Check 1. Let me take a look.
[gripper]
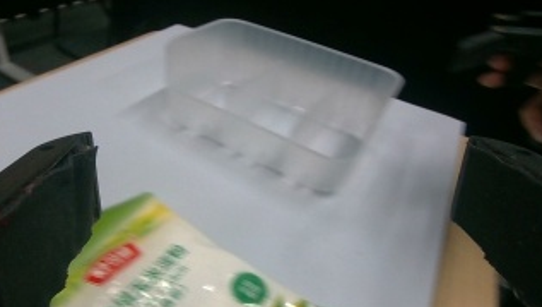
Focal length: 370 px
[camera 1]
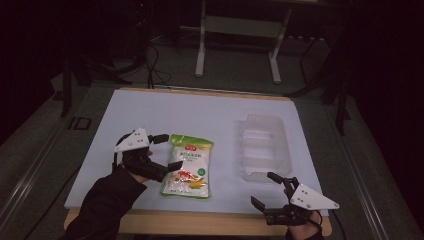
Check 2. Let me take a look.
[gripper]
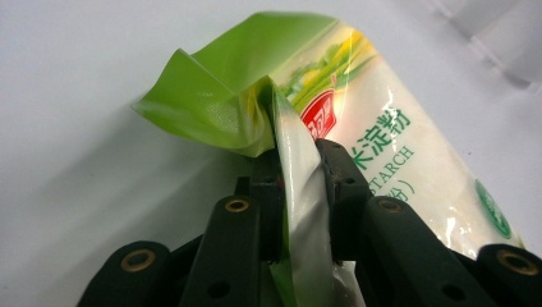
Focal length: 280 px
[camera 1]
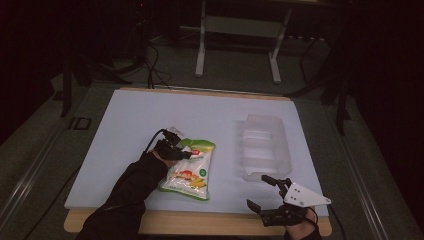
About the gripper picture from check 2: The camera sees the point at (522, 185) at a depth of 168 mm.
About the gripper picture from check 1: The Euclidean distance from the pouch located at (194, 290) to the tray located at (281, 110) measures 286 mm.
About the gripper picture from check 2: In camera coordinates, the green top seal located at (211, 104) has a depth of 85 mm.
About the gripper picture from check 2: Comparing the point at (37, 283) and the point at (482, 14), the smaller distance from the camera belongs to the point at (37, 283).
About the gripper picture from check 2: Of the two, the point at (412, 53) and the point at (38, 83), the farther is the point at (412, 53).
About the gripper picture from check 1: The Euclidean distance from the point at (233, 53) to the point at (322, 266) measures 295 mm.
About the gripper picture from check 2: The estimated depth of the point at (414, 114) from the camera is 107 mm.
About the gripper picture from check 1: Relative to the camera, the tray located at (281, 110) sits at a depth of 477 mm.
